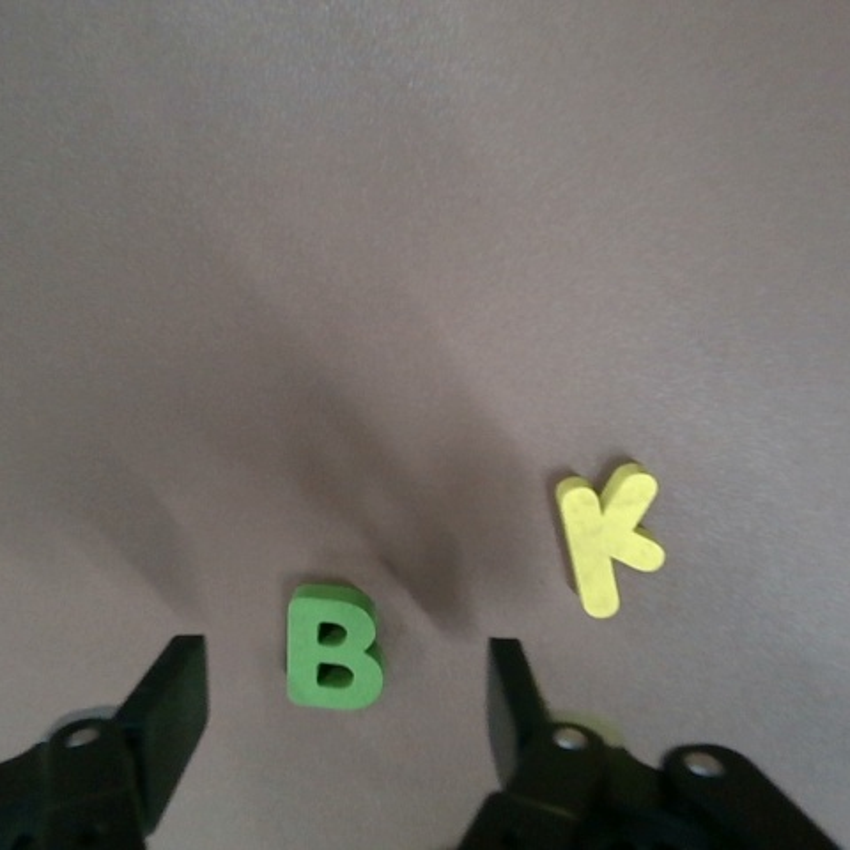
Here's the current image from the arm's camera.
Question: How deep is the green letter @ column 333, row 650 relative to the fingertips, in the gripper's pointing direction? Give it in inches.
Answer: Estimated 0.4 in.

